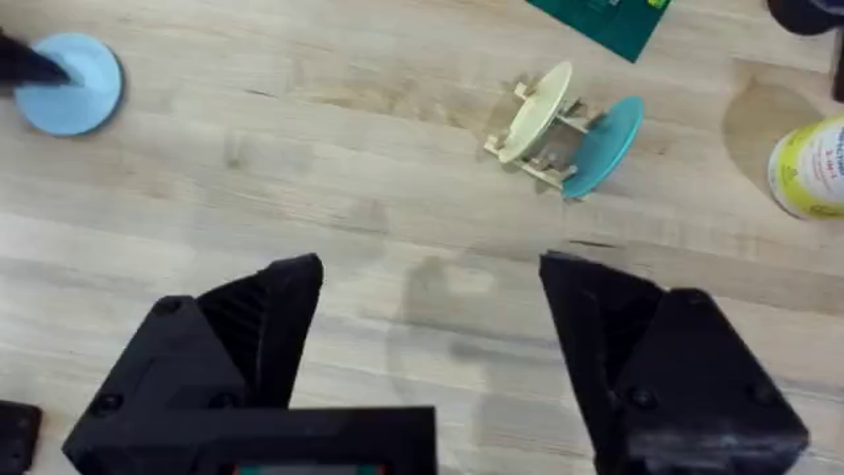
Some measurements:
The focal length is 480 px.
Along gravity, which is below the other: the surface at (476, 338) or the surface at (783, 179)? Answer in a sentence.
It's the surface at (476, 338).
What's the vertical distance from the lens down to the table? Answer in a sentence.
The camera is at 53.1 cm.
